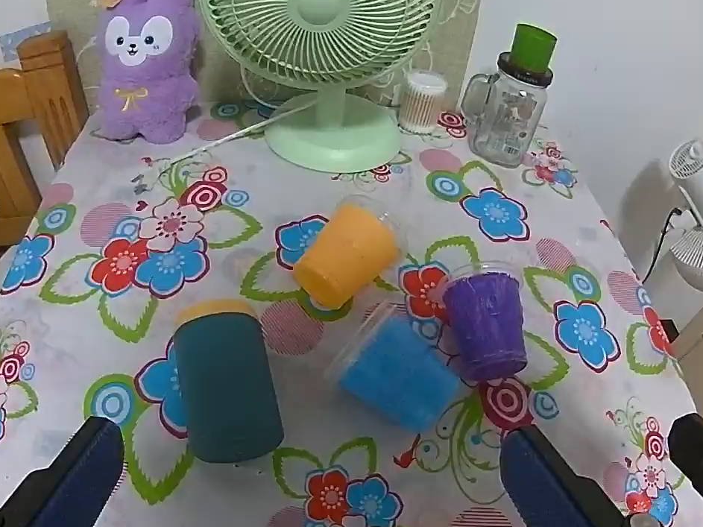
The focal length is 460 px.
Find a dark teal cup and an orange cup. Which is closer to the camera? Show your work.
Dark teal cup: pixel (227, 383), depth ~ 29.9 cm
Orange cup: pixel (345, 255), depth ~ 37.5 cm
Depths: 29.9 < 37.5
Closer to the camera: dark teal cup
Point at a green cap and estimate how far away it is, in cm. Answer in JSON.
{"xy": [532, 48], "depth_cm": 44.2}
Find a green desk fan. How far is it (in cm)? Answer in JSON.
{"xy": [320, 16], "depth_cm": 34.3}
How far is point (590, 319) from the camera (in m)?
0.410
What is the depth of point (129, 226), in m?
0.459
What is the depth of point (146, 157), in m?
0.537
